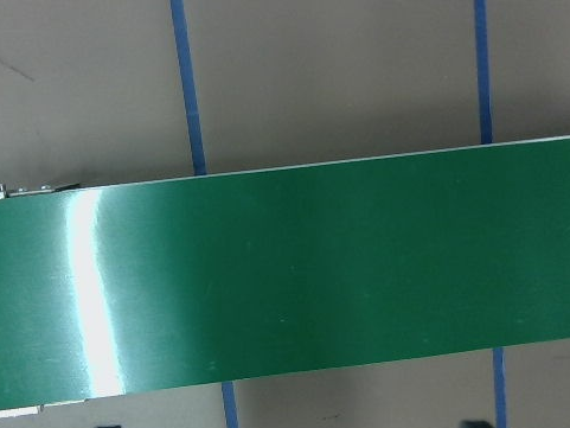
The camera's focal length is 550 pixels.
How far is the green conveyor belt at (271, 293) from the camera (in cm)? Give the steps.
Real size ≈ 14.9 cm
Edges: (257, 172), (281, 372)
Apparent size = sqrt((281 - 257)^2 + (372 - 172)^2) = 201 px
Distance from the camera = focal length * real size / apparent size = 550 * 14.9 / 201 = 40.8 cm
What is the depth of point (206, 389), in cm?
47.8
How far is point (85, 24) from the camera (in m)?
0.433
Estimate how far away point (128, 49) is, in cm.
43.7
